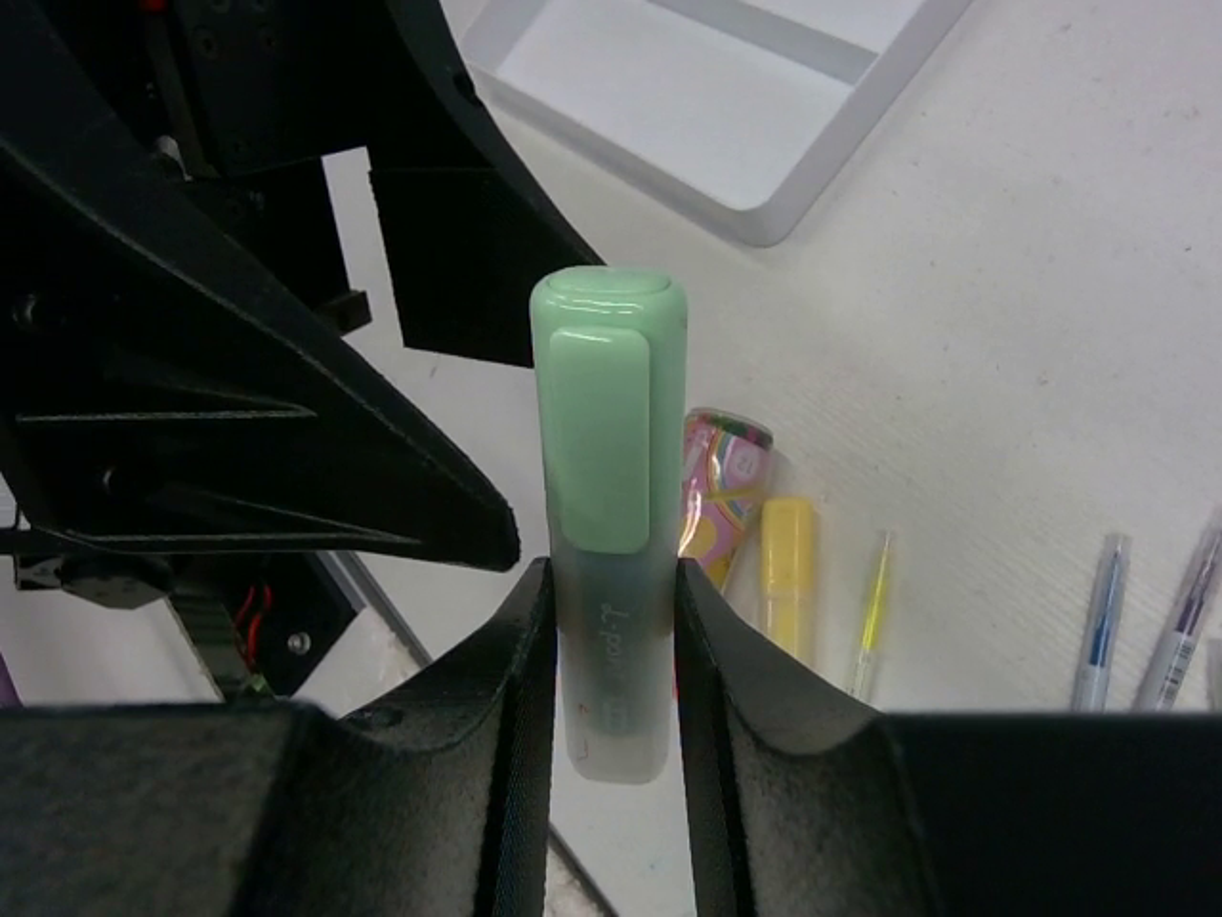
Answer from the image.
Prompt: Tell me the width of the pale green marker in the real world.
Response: 2.1 cm

